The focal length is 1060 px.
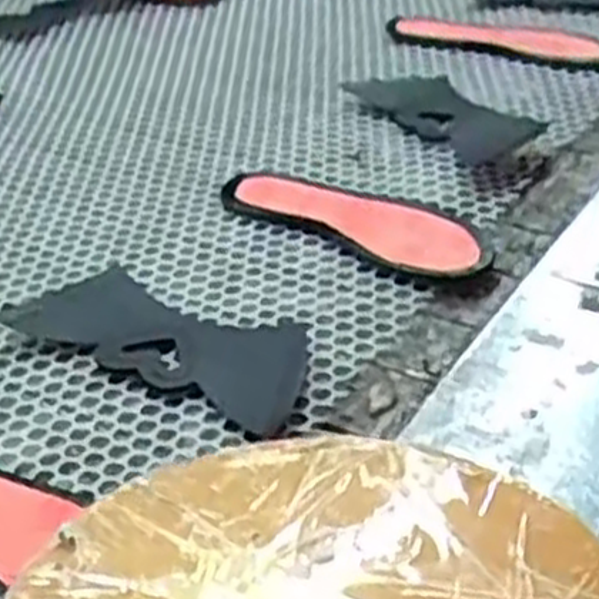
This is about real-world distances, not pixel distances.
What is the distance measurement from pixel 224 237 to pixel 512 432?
0.31 m

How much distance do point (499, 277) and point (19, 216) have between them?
14.85 inches

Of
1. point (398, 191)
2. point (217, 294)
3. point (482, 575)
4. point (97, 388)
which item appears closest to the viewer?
point (482, 575)

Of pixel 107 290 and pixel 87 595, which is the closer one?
pixel 87 595

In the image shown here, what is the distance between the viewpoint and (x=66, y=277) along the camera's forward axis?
772mm

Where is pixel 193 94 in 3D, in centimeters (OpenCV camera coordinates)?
(-9.9, -18.8, 102.5)

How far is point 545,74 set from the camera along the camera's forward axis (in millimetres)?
996

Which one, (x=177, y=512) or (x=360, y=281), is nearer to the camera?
(x=177, y=512)

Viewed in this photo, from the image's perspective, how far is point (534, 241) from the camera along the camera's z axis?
77.9cm

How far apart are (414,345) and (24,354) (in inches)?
9.91

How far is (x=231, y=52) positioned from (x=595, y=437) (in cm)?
67.1

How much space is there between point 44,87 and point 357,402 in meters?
0.56

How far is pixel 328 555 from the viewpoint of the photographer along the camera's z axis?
41.2 centimetres

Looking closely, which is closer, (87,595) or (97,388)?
(87,595)

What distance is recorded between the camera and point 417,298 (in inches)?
28.20

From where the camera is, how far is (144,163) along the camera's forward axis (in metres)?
0.90

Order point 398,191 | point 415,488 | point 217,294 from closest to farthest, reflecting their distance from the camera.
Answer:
point 415,488
point 217,294
point 398,191

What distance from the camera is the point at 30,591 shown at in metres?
0.40

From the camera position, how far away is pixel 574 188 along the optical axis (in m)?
0.83

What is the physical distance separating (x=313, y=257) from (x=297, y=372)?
0.14 meters

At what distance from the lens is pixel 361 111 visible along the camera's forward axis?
0.95 metres

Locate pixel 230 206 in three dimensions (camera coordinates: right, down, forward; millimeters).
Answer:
(-53, -70, 827)

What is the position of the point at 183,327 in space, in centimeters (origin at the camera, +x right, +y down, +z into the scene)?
(-7.6, 1.9, 70.3)
